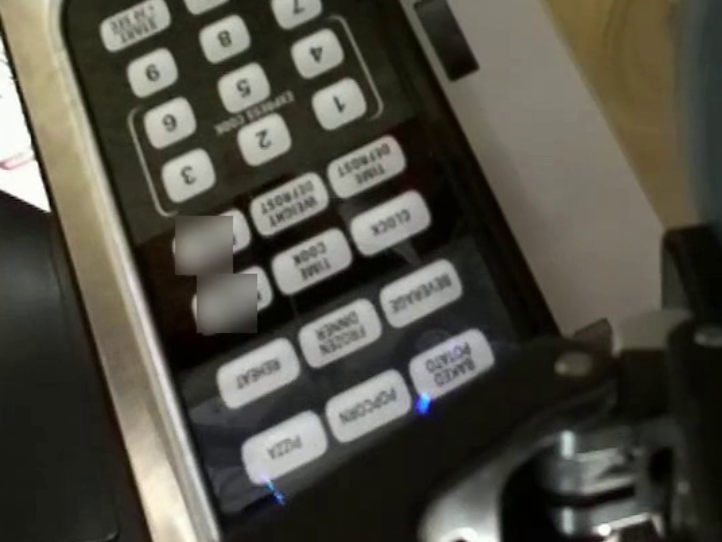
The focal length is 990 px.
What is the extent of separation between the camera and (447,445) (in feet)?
0.350

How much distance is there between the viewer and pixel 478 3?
271 mm

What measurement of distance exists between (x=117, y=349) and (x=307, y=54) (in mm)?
79

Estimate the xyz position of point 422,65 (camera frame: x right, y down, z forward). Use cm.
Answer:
(1.5, -4.9, 23.5)

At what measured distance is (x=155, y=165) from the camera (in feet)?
0.796

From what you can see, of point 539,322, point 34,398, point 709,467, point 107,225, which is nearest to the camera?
point 709,467

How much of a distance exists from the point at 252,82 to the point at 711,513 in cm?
17.9

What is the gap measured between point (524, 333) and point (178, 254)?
3.16 inches

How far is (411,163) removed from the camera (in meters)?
0.223

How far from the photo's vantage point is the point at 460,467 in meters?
0.103

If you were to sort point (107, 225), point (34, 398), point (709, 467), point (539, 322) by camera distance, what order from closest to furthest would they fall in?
1. point (709, 467)
2. point (539, 322)
3. point (107, 225)
4. point (34, 398)

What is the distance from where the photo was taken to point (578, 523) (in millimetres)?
123

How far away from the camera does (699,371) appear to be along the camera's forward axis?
0.114 meters

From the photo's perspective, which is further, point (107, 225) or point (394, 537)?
point (107, 225)

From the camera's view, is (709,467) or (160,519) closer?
(709,467)

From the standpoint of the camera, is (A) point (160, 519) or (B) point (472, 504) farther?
(A) point (160, 519)

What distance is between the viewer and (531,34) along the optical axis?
264mm

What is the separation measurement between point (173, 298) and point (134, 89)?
2.20 inches

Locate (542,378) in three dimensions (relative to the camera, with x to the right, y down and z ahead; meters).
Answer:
(0.021, 0.013, 0.117)

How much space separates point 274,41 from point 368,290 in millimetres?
69

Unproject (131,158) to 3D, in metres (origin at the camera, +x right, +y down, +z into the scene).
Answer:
(-0.052, -0.027, 0.245)

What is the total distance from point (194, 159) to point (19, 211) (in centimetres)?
17.3

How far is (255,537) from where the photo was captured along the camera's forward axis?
0.318 feet
